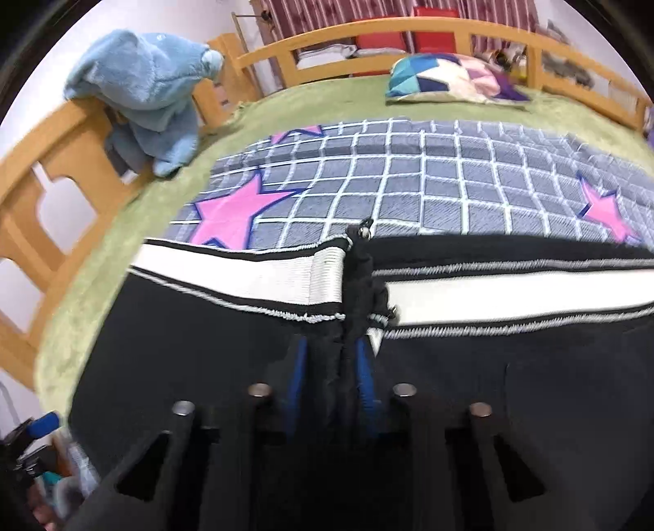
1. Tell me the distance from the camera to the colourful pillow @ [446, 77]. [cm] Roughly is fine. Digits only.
40
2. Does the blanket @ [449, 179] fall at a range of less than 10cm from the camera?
No.
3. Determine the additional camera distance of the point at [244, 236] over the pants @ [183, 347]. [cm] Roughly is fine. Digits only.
11
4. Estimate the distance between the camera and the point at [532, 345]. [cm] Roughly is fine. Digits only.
11
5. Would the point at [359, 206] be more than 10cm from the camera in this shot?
Yes.
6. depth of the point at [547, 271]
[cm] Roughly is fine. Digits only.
12
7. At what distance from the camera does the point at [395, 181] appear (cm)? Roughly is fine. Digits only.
25
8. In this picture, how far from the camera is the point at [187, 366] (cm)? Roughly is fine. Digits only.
14
